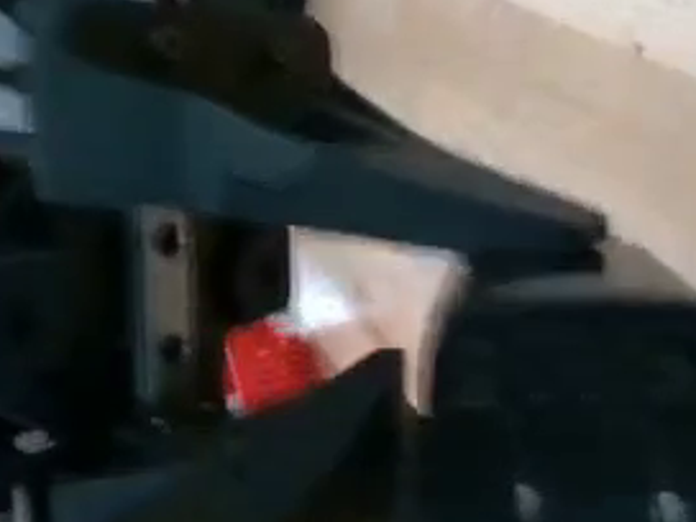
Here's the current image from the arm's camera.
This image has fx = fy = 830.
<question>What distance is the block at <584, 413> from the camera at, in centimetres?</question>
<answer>around 9.0 centimeters</answer>
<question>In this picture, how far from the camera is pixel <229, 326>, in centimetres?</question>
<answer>around 17.2 centimeters</answer>
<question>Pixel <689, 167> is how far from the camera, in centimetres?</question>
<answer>around 26.3 centimeters</answer>
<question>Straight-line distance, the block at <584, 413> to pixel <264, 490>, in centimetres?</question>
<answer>around 3.9 centimeters</answer>
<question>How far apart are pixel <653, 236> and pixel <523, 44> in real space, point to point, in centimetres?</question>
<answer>around 11.1 centimeters</answer>
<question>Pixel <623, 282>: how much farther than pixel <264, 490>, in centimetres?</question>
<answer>around 2.5 centimeters</answer>
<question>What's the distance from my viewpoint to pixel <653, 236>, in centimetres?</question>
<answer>around 27.8 centimeters</answer>
